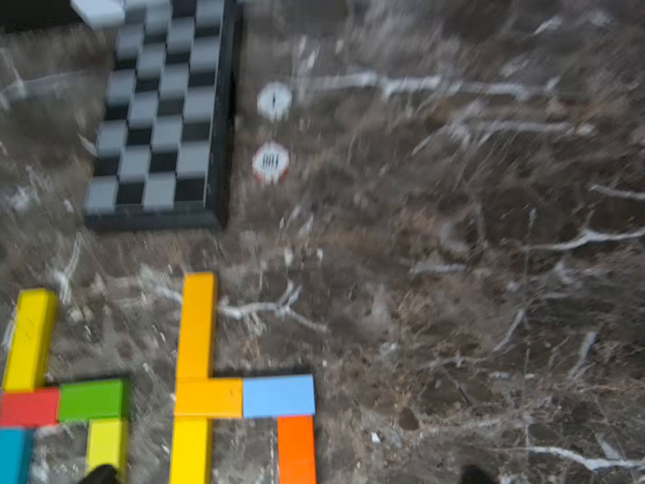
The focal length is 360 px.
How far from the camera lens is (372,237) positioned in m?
0.341

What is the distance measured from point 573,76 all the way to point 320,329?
0.337 meters

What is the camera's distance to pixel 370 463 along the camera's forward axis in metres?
0.276

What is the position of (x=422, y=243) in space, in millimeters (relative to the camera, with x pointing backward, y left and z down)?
(-337, -88, 2)

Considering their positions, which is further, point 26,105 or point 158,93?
point 26,105

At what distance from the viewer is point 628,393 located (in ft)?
0.945

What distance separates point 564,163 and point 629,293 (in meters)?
0.117

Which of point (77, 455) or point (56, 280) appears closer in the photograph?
point (77, 455)

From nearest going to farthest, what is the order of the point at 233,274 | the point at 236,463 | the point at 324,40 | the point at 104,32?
the point at 236,463
the point at 233,274
the point at 324,40
the point at 104,32

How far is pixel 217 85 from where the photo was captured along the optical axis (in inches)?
14.69

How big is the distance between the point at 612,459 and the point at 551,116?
27.7cm

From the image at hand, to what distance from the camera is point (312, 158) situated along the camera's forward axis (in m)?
0.373

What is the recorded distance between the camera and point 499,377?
0.295 m

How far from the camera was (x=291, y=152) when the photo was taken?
1.237ft

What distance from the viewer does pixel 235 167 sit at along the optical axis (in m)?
0.376

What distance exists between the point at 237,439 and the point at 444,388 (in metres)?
0.175

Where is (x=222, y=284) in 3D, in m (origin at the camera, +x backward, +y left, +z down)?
(-0.332, 0.096, 0.038)

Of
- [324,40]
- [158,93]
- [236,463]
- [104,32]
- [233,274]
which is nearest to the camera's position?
[236,463]

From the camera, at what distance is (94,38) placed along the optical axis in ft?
1.504

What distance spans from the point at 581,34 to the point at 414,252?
27.7cm

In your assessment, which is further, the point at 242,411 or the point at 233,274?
the point at 233,274

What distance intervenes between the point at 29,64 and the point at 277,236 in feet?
1.378

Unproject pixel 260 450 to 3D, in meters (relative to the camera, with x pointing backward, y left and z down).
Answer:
(-0.281, 0.052, 0.161)
